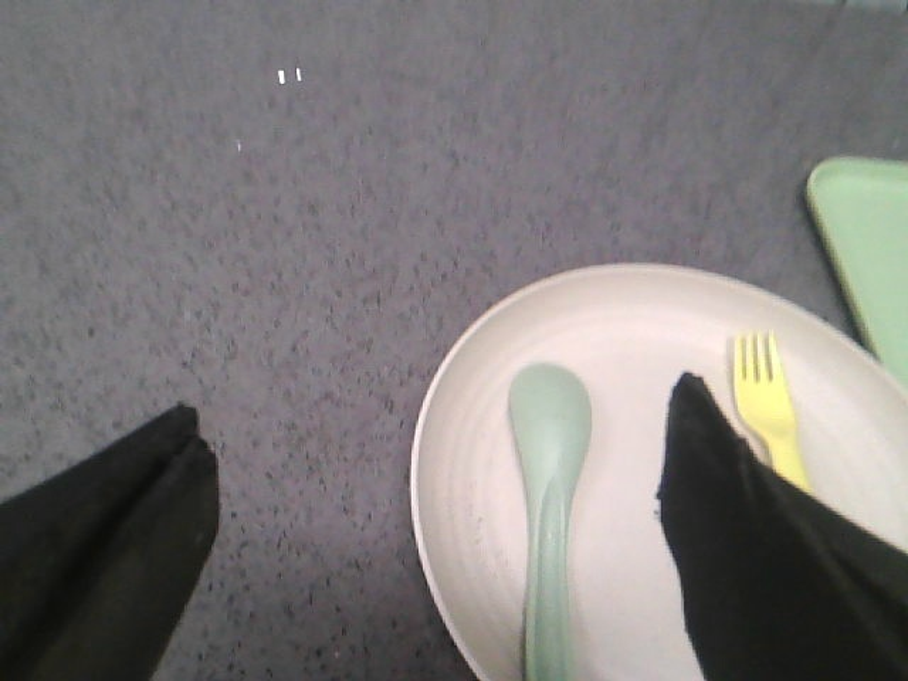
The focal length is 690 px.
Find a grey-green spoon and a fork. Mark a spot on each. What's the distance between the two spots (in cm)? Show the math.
Grey-green spoon: at (549, 400), depth: about 30.4 cm
Fork: at (761, 386), depth: about 32.3 cm
Gap across the image: about 10.0 cm
Depth gap = 32.3 - 30.4 = 1.9 cm
Straight-line distance = sqrt(gap across the image^2 + depth gap^2) = sqrt(10.0^2 + 1.9^2) = 10.2 cm
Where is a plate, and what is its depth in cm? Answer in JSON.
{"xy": [629, 327], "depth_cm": 33.9}
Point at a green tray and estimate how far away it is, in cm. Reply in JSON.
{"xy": [856, 195], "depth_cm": 42.4}
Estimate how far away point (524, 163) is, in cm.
42.4
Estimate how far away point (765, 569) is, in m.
0.081
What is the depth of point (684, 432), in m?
0.106
